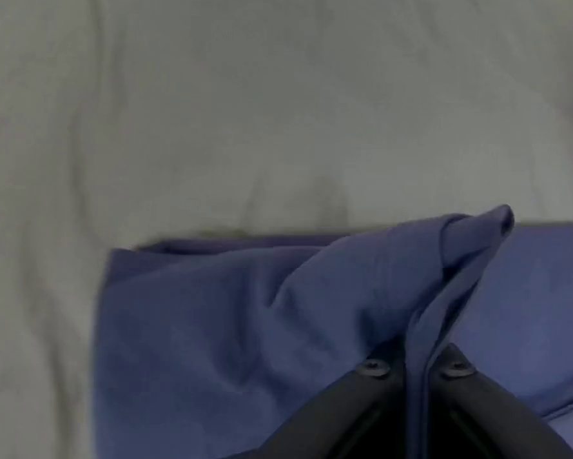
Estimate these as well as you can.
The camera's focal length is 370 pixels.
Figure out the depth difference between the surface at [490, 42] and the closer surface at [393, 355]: 11.8 centimeters
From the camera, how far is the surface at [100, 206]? 20.2 centimeters
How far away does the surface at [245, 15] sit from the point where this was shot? 23.8 centimeters
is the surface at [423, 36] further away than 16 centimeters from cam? yep
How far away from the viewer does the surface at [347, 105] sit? 20.6 centimeters
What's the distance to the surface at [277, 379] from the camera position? 14.7 centimeters
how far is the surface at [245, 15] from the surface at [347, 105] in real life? 11.1 centimeters
